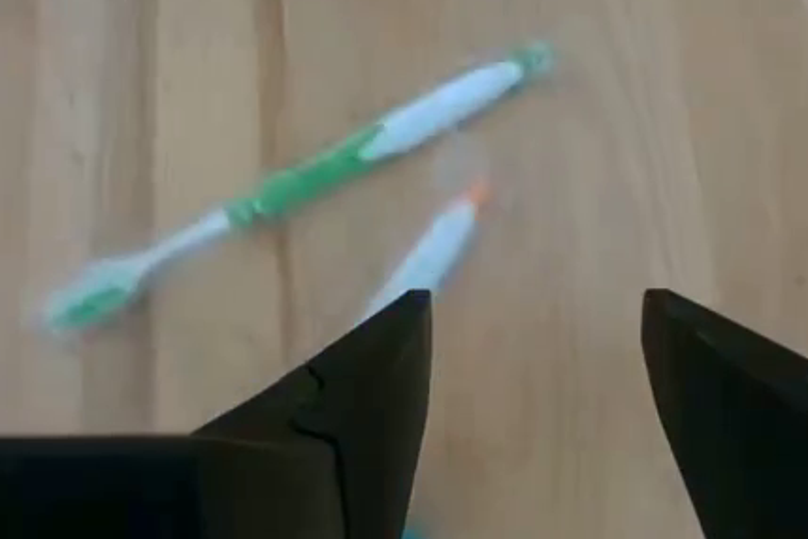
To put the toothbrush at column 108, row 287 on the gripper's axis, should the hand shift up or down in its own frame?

Down

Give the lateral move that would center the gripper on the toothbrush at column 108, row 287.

Left by 13.6 cm

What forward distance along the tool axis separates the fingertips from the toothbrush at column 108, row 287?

8.8 cm

